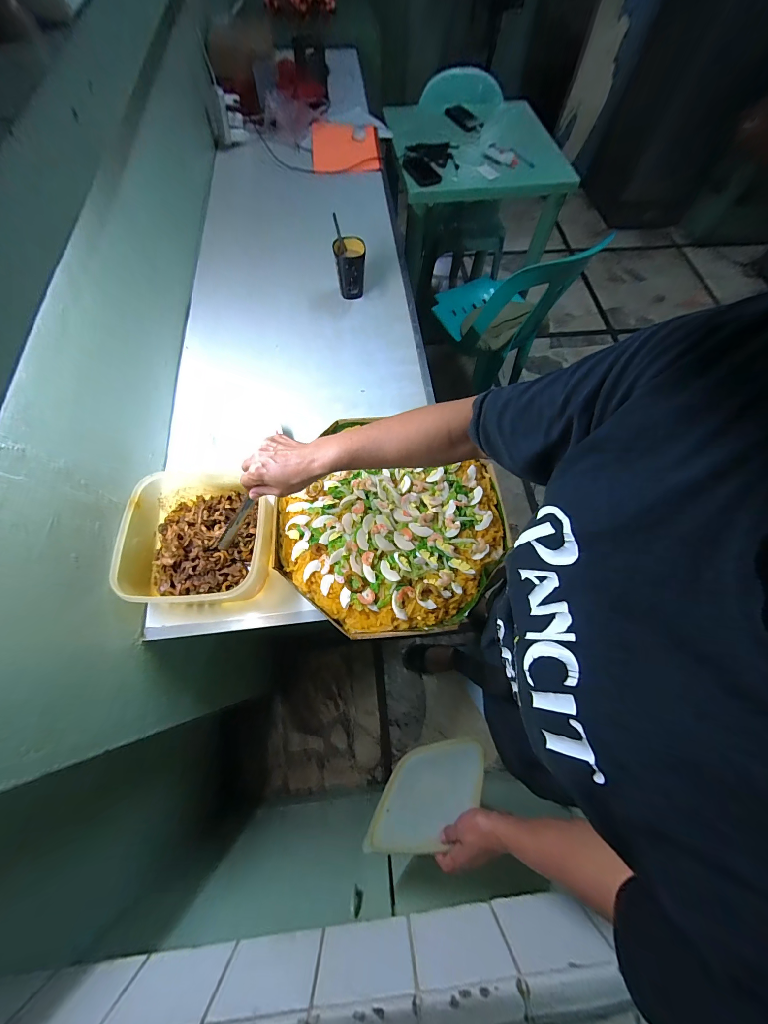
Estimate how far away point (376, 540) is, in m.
0.582
